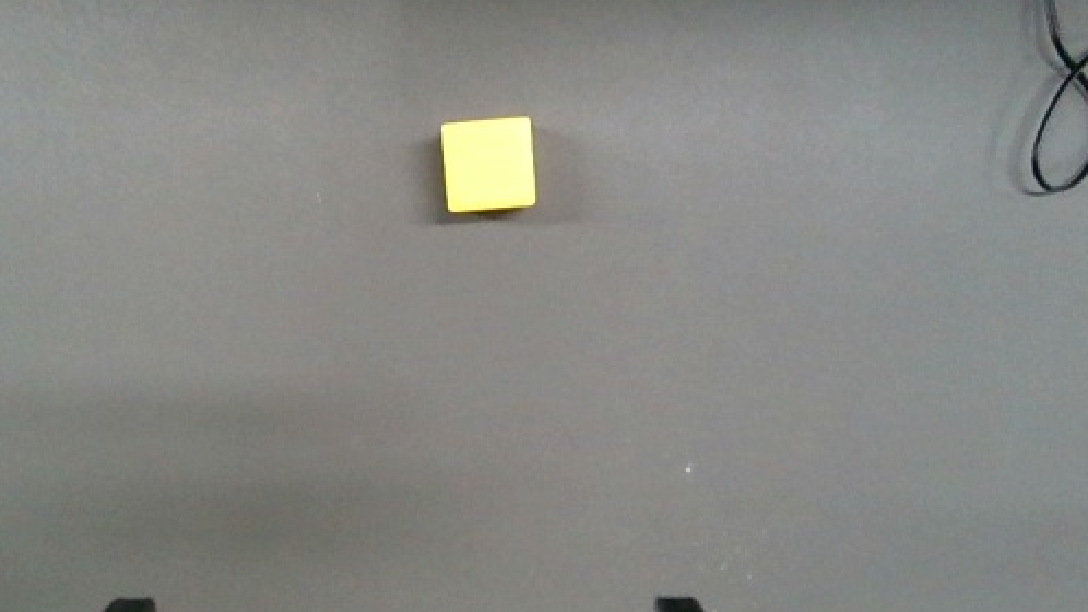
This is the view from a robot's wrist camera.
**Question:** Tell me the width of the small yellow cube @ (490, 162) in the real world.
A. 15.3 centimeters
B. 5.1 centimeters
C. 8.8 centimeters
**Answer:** B.

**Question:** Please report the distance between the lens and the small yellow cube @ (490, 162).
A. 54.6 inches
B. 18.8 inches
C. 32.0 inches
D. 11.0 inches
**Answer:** B.

